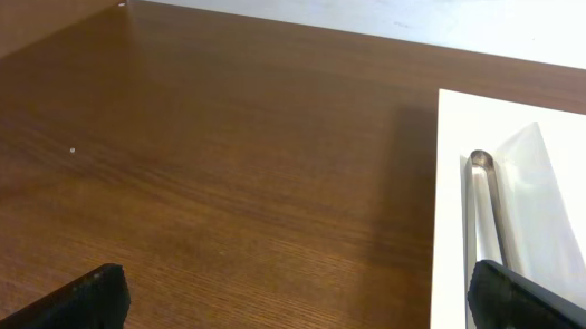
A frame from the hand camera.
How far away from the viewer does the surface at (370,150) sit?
370mm

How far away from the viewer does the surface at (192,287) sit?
257mm

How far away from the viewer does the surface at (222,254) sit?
277mm

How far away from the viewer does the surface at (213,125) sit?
396mm

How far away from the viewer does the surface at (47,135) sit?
380mm

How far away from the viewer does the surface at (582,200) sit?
320mm

